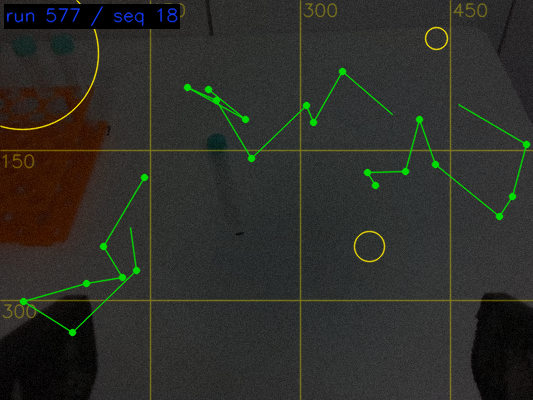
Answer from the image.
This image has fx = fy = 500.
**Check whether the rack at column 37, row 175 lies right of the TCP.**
no

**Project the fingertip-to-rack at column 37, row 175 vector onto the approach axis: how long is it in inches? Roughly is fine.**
13 in

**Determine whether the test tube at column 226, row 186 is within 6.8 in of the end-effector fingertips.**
no

